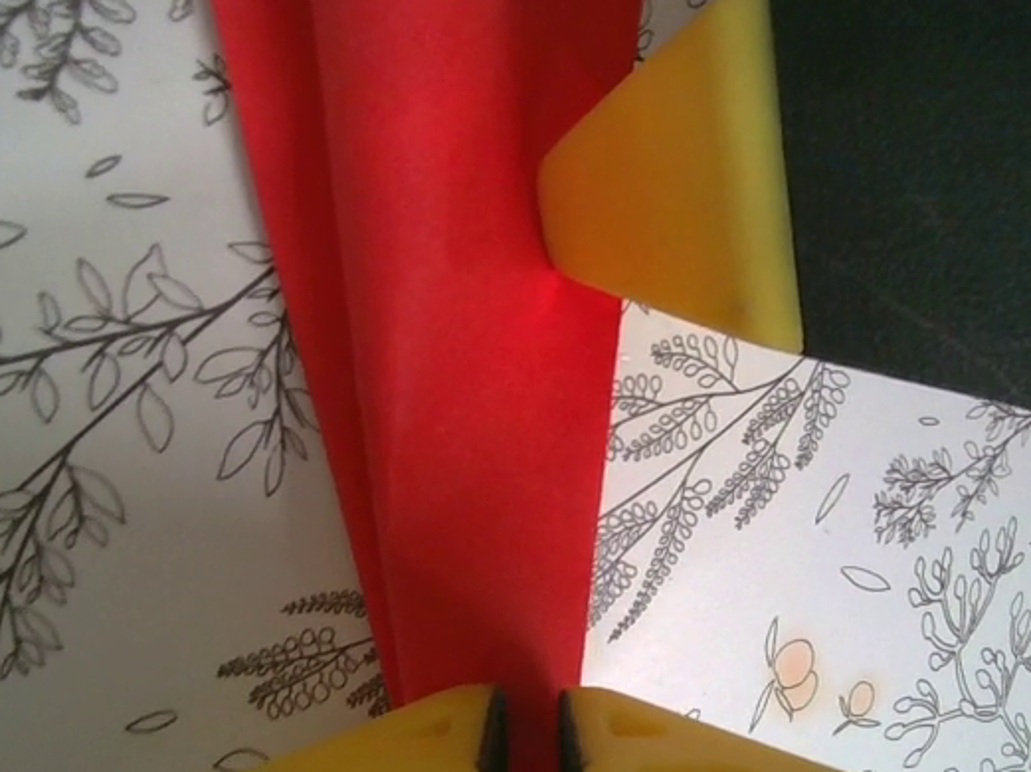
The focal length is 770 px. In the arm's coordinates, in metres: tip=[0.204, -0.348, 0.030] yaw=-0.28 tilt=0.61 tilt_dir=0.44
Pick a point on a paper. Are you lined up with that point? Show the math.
Paper: pixel (452, 359)
Going straight down, the gripper lands at: (505, 700)
Offset right in the picture ~ -0.006 m
Offset up in the picture ~ 0.044 m
Picture right, in the arm's axes = (cos(yaw), sin(yaw)) = (cos(-0.28), sin(-0.28)) = (0.961, -0.276)
Picture up, in the arm's axes = (-sin(yaw), cos(yaw)) = (0.276, 0.961)
Move = offset right * picture right + offset up * picture up = -0.006 * (0.961, -0.276) + 0.044 * (0.276, 0.961) = (0.006, 0.044) m
Goal = tip + move = (0.204, -0.348) + (0.006, 0.044) = (0.210, -0.304) m
Length of the move = sqrt(0.006**2 + 0.044**2) = 0.044 m
Lined up (within 0.02 m)? 0.044 >= 0.02, so no
